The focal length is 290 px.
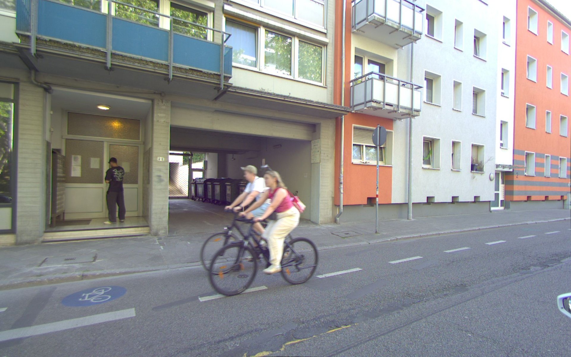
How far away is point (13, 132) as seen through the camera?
613 cm

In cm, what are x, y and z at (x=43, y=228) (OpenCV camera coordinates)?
(-551, 105, 663)

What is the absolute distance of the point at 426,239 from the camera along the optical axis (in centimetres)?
810

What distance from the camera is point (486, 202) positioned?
15.8m

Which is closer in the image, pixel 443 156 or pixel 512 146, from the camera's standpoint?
pixel 443 156

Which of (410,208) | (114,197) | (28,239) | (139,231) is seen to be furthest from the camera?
(410,208)

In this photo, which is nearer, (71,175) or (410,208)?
(71,175)

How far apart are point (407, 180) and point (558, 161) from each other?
16895 millimetres

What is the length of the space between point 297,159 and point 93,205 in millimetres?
6978

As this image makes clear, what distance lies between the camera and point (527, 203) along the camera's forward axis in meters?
18.3

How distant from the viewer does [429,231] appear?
9.28 m

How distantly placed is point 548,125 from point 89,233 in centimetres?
2554

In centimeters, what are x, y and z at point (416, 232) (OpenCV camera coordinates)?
(396, 154, 899)

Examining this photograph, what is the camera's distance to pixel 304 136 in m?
10.4

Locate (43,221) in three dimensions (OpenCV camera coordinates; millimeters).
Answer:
(-5612, 906, 6727)

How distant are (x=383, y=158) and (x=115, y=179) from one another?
9448 mm

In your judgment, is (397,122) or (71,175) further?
(397,122)

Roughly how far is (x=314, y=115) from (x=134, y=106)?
5.50 metres

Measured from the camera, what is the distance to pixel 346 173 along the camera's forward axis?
413 inches

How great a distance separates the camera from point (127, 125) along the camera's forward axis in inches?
367

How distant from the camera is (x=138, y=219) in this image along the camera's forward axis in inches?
373

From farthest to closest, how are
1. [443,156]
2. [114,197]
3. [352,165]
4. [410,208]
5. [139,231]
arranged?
[443,156], [410,208], [352,165], [114,197], [139,231]

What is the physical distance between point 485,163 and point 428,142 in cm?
425
